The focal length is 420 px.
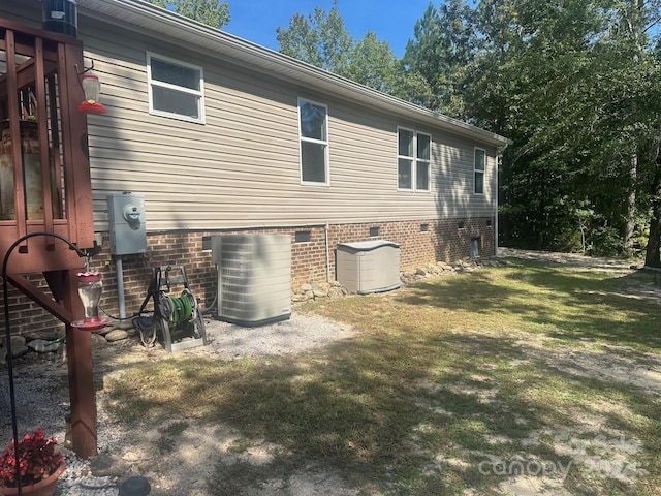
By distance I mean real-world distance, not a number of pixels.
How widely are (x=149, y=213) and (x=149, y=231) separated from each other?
0.80ft

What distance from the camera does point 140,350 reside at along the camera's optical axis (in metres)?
4.61

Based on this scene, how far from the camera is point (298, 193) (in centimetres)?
785

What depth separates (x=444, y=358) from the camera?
4.49 meters

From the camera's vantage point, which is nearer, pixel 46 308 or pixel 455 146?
pixel 46 308

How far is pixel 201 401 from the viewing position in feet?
11.0

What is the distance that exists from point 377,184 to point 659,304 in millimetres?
5828

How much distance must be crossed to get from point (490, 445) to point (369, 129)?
25.6 ft

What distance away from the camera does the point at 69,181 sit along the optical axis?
7.63ft

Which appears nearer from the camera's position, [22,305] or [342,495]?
[342,495]

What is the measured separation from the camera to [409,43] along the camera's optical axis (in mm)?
30812

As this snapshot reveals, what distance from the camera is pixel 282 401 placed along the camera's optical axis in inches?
133

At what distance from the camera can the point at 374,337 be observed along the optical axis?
5285mm

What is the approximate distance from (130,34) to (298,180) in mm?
3494

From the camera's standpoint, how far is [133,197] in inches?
200

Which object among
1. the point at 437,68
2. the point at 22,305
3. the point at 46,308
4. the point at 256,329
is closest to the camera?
the point at 46,308

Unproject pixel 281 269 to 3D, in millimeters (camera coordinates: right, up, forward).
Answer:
(-665, -287, 5723)

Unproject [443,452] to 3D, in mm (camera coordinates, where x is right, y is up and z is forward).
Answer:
(716, -1291, 2672)

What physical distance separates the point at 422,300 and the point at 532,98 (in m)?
13.7

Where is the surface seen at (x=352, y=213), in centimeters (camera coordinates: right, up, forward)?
(48, 75, 914)

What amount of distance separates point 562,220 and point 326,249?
14221 millimetres

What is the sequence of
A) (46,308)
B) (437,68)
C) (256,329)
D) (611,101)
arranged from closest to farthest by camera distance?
(46,308) < (256,329) < (611,101) < (437,68)

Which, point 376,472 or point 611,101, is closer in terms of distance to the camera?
point 376,472
